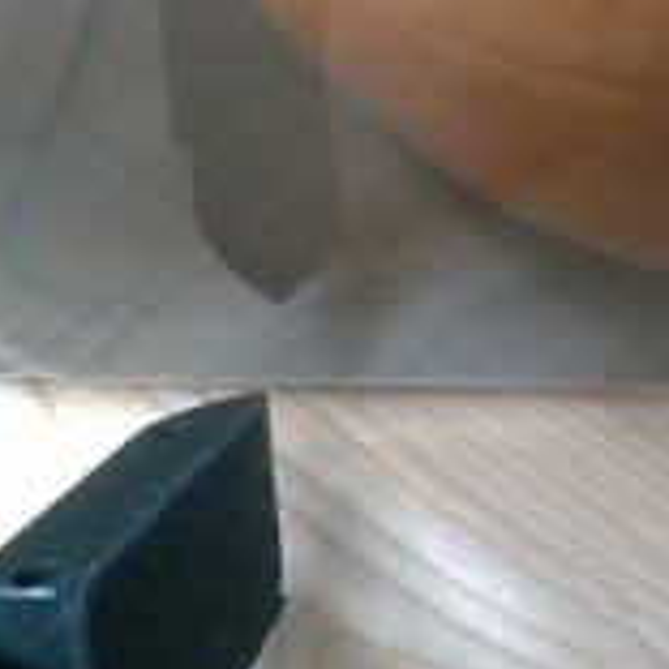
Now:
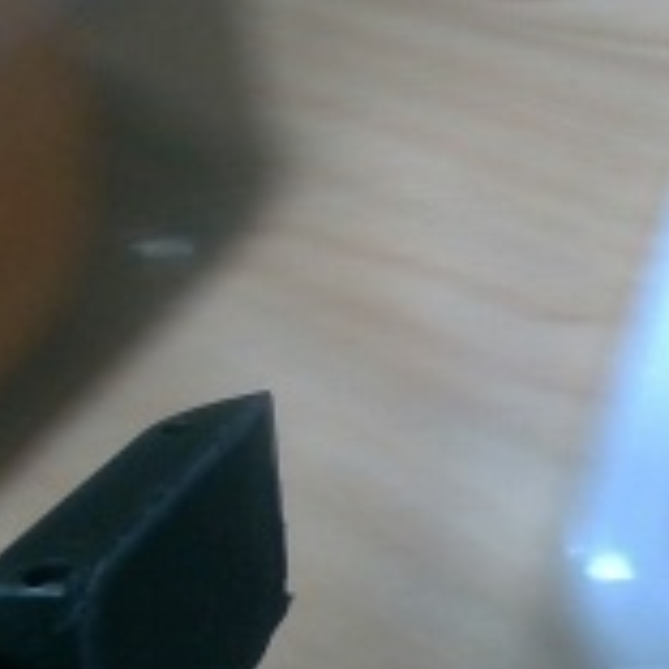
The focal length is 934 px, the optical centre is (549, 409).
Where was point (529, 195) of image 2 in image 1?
out of view
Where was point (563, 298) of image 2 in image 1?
out of view
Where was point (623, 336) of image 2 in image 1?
out of view
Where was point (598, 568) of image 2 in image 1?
out of view
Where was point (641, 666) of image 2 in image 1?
out of view
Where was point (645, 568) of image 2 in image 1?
out of view
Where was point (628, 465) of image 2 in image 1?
out of view
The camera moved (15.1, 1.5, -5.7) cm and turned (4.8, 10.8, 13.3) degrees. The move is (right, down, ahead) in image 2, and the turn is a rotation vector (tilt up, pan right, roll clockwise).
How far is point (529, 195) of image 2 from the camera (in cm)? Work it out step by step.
Match in image 1: out of view, so can't triangulate
Depth by eye: about 19.6 cm
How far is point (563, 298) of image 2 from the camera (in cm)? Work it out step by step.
Match in image 1: out of view, so can't triangulate
Depth by eye: about 18.2 cm
